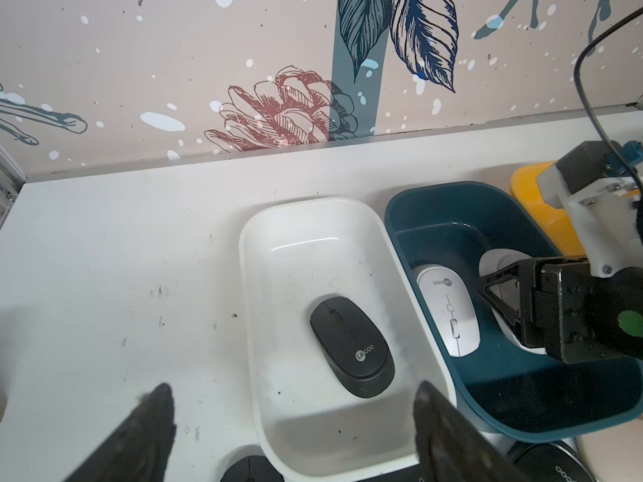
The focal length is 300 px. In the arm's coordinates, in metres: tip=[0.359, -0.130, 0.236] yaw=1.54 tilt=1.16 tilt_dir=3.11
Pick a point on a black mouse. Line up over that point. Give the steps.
Black mouse: pixel (351, 340)
Where the gripper would land: (292, 455)
Offset right in the picture ≈ 0.059 m
Offset up in the picture ≈ 0.085 m
Picture right, in the arm's axes = (cos(yaw), sin(yaw)) = (cos(1.54), sin(1.54)) = (0.031, 1.000)
Picture up, in the arm's axes = (-sin(yaw), cos(yaw)) = (-1.000, 0.031)
Move = offset right * picture right + offset up * picture up = 0.059 * (0.031, 1.000) + 0.085 * (-1.000, 0.031) = (-0.083, 0.062) m
Target = tip + move = (0.359, -0.130) + (-0.083, 0.062) = (0.276, -0.068) m
Distance to move = sqrt((-0.083)^2 + 0.062^2) = 0.104 m
Lined up to begin with (within 0.02 m)? 0.104 >= 0.02, so no
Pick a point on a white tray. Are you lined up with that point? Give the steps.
White tray: pixel (315, 248)
Where the gripper would land: (292, 455)
Offset right in the picture ≈ 0.033 m
Offset up in the picture ≈ 0.207 m
Picture right, in the arm's axes = (cos(yaw), sin(yaw)) = (cos(1.54), sin(1.54)) = (0.031, 1.000)
Picture up, in the arm's axes = (-sin(yaw), cos(yaw)) = (-1.000, 0.031)
Move = offset right * picture right + offset up * picture up = 0.033 * (0.031, 1.000) + 0.207 * (-1.000, 0.031) = (-0.206, 0.039) m
Target = tip + move = (0.359, -0.130) + (-0.206, 0.039) = (0.153, -0.091) m
Distance to move = sqrt((-0.206)^2 + 0.039^2) = 0.210 m
Lined up (within 0.02 m)? 0.210 >= 0.02, so no
